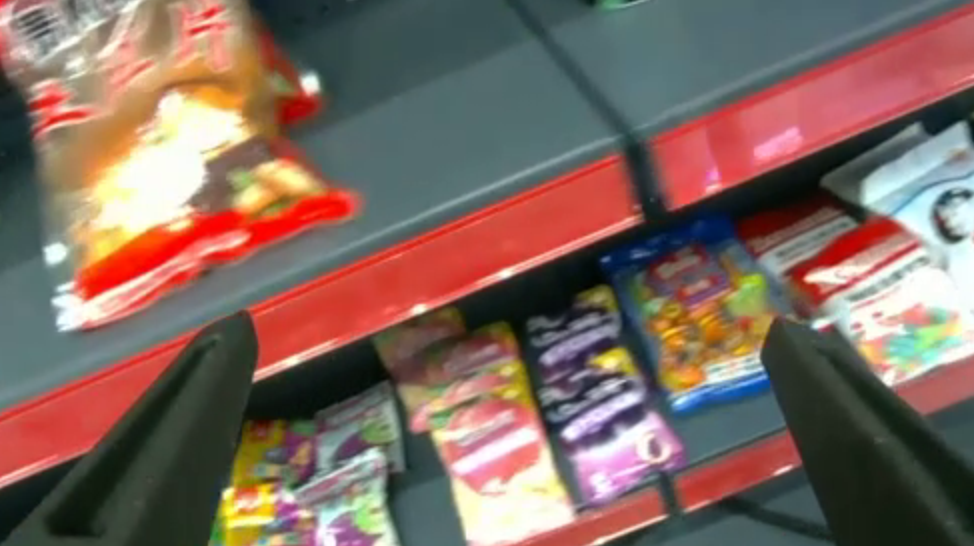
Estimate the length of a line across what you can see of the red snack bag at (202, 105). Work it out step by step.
Physical size ≈ 18.9 cm
Edges: (37, 158), (313, 70)
Size in the image = √((313 - 37)² + (158 - 70)²) = 290 px
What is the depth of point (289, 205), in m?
0.377
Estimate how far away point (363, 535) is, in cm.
71.3
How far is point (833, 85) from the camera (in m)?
0.337
